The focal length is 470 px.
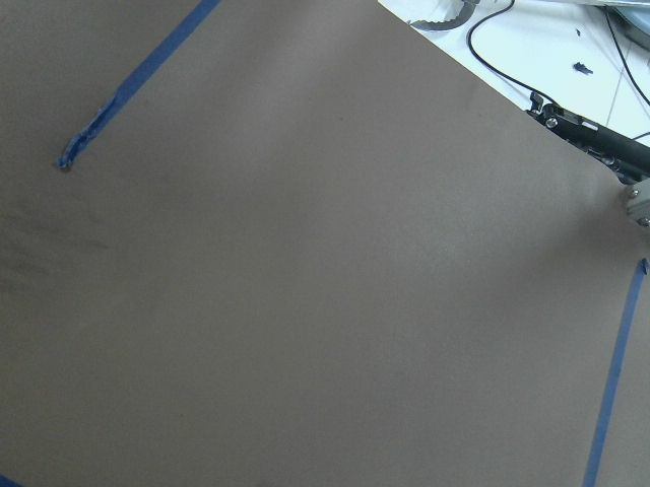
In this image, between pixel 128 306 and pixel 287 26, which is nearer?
pixel 128 306

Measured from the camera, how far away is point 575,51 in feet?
2.056

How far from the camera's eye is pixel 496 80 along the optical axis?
0.555 m

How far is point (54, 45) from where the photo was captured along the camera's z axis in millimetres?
285

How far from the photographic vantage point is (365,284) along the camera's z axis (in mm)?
309

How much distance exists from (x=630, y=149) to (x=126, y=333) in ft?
1.714

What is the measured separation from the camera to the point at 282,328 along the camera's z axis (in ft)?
0.930

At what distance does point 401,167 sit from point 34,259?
240 mm

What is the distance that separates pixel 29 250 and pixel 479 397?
284 millimetres

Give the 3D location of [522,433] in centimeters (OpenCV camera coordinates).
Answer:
(13.2, 12.6, 31.7)

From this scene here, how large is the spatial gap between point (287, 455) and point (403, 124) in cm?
24.3

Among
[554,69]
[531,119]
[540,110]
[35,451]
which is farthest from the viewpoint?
[554,69]

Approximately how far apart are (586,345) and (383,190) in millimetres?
195

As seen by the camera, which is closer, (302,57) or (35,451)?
(35,451)

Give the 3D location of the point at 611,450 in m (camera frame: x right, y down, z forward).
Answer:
(0.206, 0.148, 0.338)

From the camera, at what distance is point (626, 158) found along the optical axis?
1.668ft

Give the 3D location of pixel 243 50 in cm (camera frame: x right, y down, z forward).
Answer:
(-5.7, -13.7, 32.9)

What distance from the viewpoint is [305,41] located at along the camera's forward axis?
1.143ft

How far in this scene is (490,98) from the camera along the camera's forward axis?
1.297 ft

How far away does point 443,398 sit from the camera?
0.999ft

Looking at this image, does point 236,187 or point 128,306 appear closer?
point 128,306

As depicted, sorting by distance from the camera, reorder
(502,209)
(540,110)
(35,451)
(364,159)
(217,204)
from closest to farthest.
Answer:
(35,451), (217,204), (364,159), (502,209), (540,110)

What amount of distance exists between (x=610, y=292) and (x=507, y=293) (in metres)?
0.103
